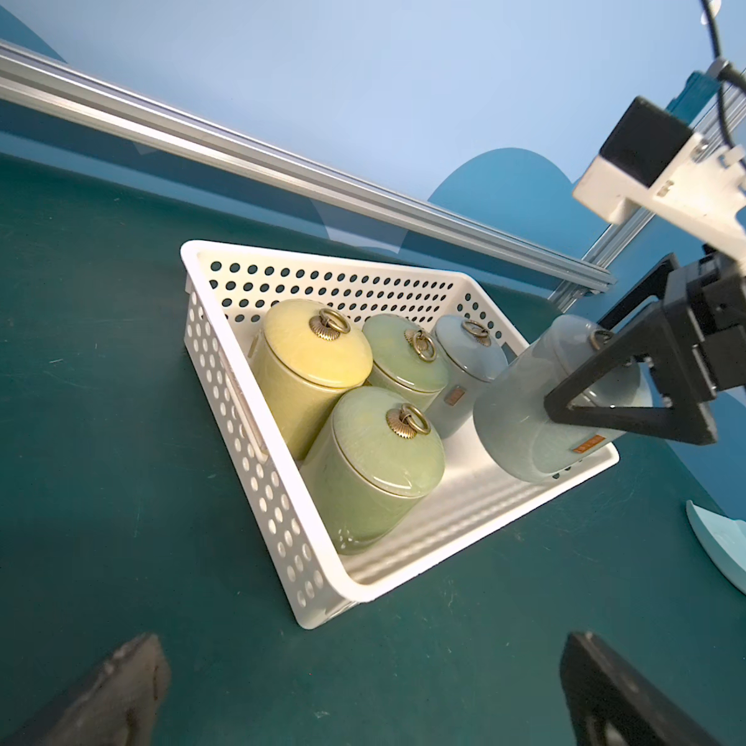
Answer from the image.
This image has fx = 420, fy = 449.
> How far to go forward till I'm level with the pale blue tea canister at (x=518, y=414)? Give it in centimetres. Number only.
17.2
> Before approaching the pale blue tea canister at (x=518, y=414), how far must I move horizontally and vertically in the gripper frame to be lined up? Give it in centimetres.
9.9 to the right / 3.9 down
